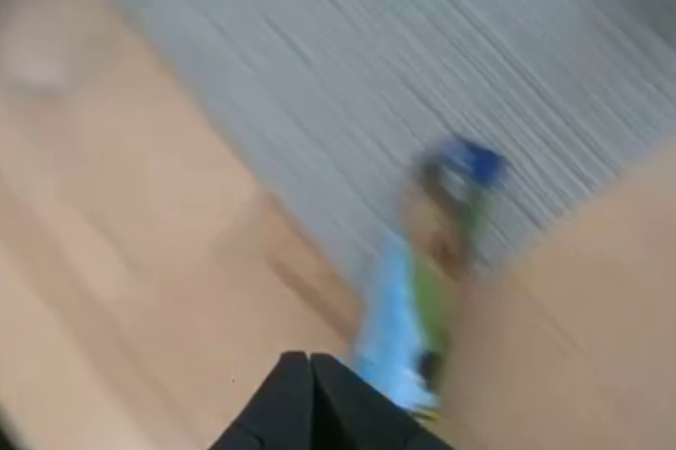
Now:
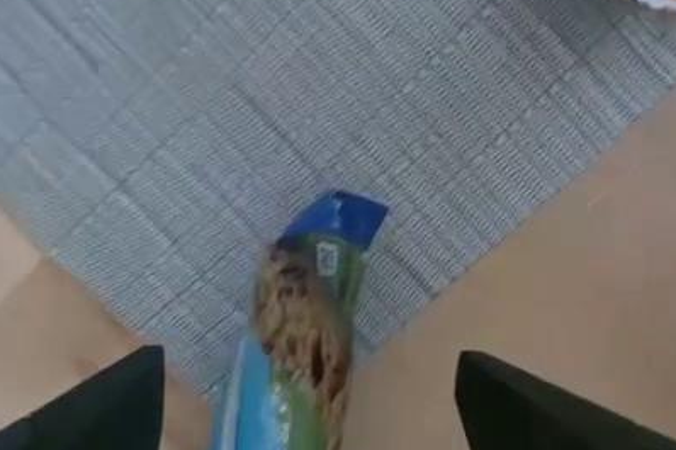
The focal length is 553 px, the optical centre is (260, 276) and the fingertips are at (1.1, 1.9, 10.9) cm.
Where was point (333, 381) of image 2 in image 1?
[455, 271]
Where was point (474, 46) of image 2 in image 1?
[589, 47]
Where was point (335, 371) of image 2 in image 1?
[456, 265]
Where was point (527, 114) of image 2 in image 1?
[630, 94]
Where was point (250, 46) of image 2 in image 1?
[420, 55]
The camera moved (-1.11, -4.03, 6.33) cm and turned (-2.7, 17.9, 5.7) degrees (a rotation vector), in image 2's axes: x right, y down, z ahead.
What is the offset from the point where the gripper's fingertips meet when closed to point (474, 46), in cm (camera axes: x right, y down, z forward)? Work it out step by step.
Same point in image 1: (589, 47)
Lens distortion: small
Corrected for the turn = (589, 47) rotated by (2.7, -17.9, -5.7) degrees = (368, 24)
Parallax in x = 368 - 474 = -106 px
Pixels from centre = 368 - 260 = 108 px
Depth = (focal length * move right - pixels from centre * move ahead) / parallax = (553 * (-1.11) - 108 * 6.33) / (-106) = (-613.83 - 683.64) / (-106) = -1297.47 / (-106) = 12.2 cm
Right of the camera = (x - centre x) * depth / focal length = (474 - 260) * 12.2 / 553 = 4.7 cm
Down from the camera = (y - centre y) * depth / focal length = (46 - 276) * 12.2 / 553 = -5.1 cm
Offset = (right, down, depth) - fingertips = (4.7, -5.1, 12.2) - (1.1, 1.9, 10.9) = (3.6, -7.0, 1.3) cm
Would closing now pinch that exact spot? no
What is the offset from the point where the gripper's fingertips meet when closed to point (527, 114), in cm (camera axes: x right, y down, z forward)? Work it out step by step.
Same point in image 1: (630, 94)
Lens distortion: small
Corrected for the turn = (630, 94) rotated by (2.7, -17.9, -5.7) degrees = (404, 67)
Parallax in x = 404 - 527 = -123 px
Pixels from centre = 404 - 260 = 144 px
Depth = (focal length * move right - pixels from centre * move ahead) / parallax = (553 * (-1.11) - 144 * 6.33) / (-123) = (-613.83 - 911.52) / (-123) = -1525.35 / (-123) = 12.4 cm
Right of the camera = (x - centre x) * depth / focal length = (527 - 260) * 12.4 / 553 = 6.0 cm
Down from the camera = (y - centre y) * depth / focal length = (114 - 276) * 12.4 / 553 = -3.6 cm
Offset = (right, down, depth) - fingertips = (6.0, -3.6, 12.4) - (1.1, 1.9, 10.9) = (4.9, -5.5, 1.5) cm
Would closing now pinch that exact spot? no
